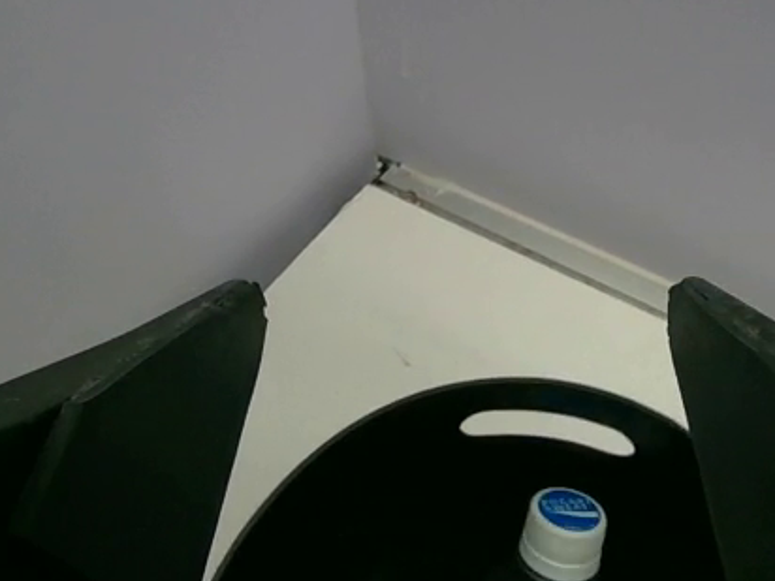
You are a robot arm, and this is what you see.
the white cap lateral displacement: Right: 0.032 m
